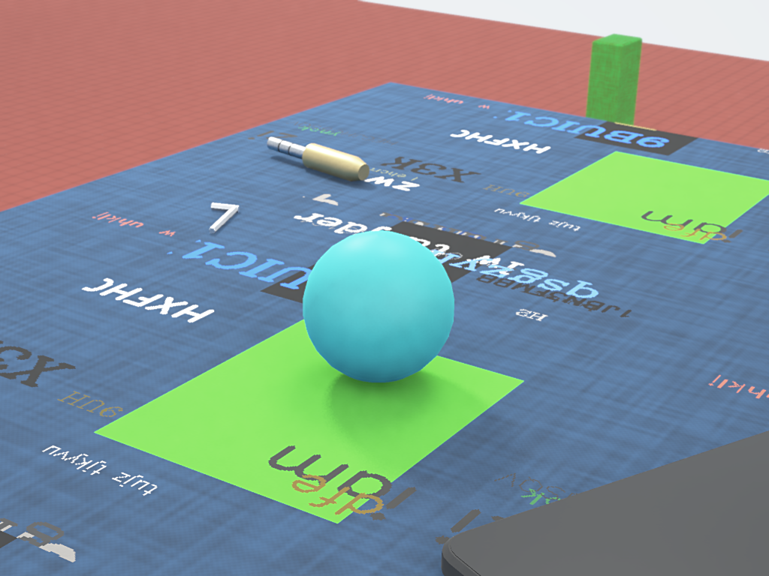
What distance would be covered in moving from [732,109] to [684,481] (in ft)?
13.352

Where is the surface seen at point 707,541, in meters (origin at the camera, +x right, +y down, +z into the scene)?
(0.084, 0.066, 0.356)

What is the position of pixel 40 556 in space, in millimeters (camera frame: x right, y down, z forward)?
(-88, 69, 354)

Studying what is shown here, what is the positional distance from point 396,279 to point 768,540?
0.138m

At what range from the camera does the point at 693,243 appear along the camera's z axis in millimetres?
595

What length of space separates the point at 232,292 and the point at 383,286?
0.373 ft

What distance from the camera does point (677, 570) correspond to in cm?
34.3

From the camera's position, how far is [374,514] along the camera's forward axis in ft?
1.241

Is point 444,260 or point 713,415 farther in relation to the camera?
point 444,260

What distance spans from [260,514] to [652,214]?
0.314 m

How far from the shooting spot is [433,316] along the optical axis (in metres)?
0.434

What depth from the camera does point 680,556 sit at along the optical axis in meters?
0.349

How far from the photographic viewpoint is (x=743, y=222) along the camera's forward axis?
62.4cm

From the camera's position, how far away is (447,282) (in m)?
0.444

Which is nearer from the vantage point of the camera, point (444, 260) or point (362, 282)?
point (362, 282)

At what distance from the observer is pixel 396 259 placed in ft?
1.420
